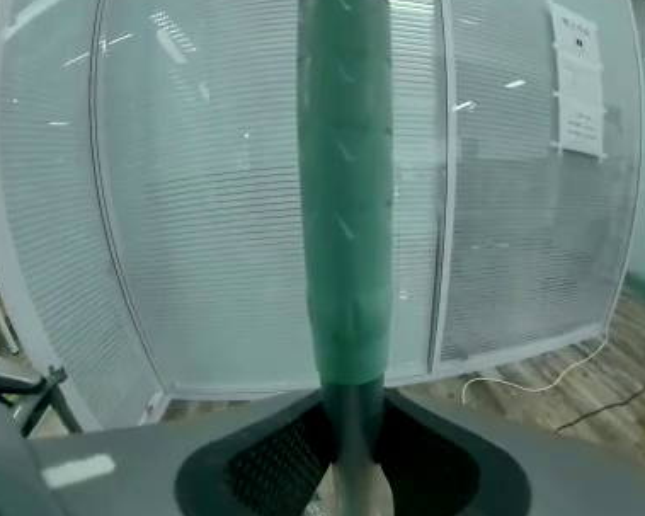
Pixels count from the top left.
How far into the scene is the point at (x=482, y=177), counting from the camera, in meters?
0.829 m, roughly.
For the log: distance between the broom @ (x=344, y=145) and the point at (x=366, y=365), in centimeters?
The distance is about 6.3 cm.
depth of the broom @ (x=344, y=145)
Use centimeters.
The depth is 6.0 cm.
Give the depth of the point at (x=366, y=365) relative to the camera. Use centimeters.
7.5 cm or so.
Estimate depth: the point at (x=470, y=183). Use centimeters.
Roughly 83.4 cm from the viewpoint.
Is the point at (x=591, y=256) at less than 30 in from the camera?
no
